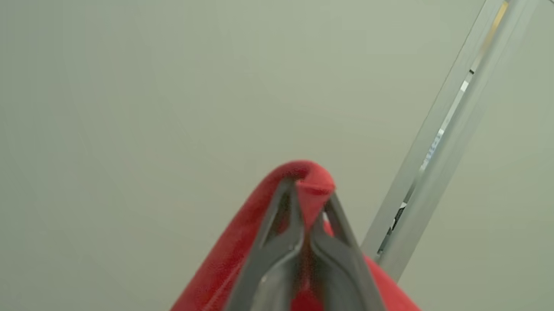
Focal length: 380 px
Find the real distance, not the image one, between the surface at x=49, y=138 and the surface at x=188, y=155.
155 millimetres
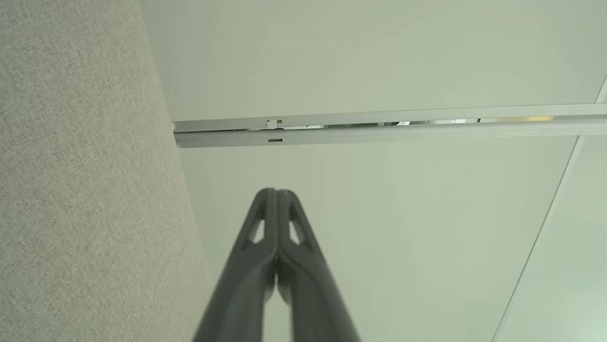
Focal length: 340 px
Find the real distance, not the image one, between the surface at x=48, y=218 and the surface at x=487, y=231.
1004 millimetres
